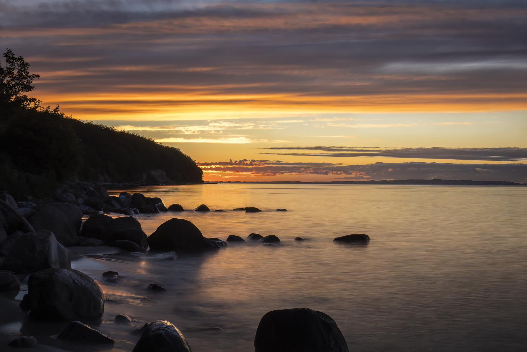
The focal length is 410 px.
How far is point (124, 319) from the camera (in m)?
6.285
